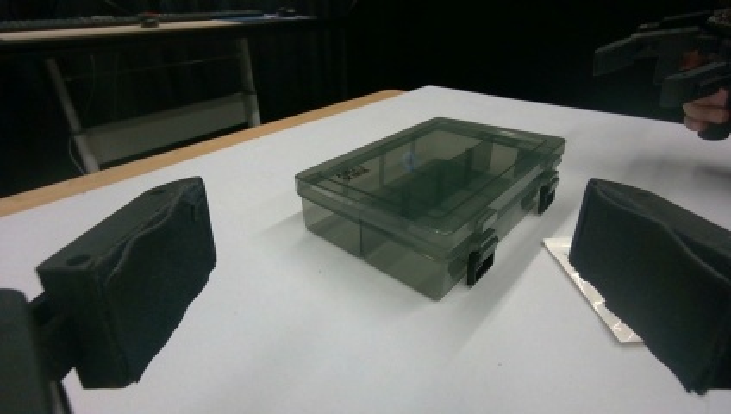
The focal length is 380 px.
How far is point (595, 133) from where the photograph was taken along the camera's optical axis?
498 millimetres

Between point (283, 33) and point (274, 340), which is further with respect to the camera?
point (283, 33)

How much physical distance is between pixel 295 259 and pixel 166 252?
19.9cm

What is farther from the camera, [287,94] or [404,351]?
[287,94]

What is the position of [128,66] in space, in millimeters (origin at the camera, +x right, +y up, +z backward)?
(-1014, 603, -1587)

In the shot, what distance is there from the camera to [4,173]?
1.44m

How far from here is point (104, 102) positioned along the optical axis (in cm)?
158.4

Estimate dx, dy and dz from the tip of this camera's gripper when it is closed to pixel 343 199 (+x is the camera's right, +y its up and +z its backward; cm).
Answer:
(-2.4, 0.7, -13.9)

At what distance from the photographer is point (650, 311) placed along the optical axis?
0.220ft

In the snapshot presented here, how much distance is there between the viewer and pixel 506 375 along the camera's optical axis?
18.4 centimetres

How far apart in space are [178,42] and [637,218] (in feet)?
4.05

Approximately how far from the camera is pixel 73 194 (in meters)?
0.40

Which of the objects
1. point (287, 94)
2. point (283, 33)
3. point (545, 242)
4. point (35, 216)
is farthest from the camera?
point (287, 94)

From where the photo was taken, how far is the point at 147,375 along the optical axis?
0.19m

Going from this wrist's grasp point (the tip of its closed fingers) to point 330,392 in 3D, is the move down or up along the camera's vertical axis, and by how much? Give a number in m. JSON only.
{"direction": "down", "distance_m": 0.086}

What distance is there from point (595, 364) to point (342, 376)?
128 millimetres

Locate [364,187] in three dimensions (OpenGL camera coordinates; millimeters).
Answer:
(-1, 19, -343)

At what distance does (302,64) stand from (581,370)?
2153mm

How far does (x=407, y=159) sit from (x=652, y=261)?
0.32 meters

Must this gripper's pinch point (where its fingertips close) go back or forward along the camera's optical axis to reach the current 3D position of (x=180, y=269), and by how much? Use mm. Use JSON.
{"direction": "back", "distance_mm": 37}

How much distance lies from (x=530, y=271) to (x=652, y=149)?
32.4cm

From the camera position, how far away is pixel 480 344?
200 millimetres

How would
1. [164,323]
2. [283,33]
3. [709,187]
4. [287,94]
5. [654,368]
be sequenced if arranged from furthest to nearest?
[287,94]
[283,33]
[709,187]
[654,368]
[164,323]

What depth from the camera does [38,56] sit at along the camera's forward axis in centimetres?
86.3

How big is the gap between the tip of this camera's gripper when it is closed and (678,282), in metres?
0.07

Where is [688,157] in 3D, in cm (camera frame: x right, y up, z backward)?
(36.8, 5.7, -42.3)

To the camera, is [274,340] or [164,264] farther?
[274,340]
